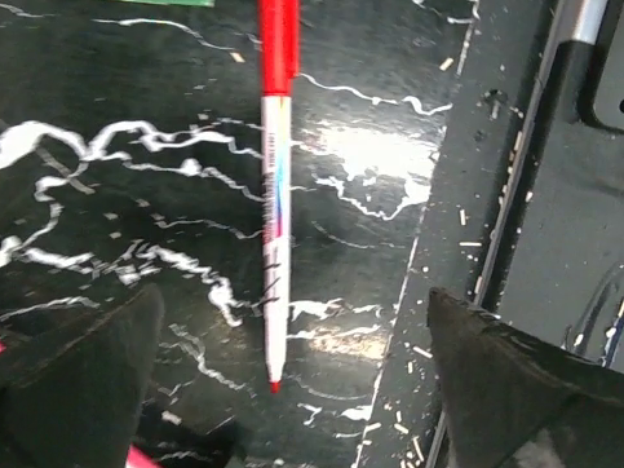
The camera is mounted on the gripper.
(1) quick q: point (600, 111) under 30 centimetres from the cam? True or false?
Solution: True.
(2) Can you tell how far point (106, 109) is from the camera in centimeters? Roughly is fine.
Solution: About 20 centimetres.
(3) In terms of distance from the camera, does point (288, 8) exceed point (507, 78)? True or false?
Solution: False.
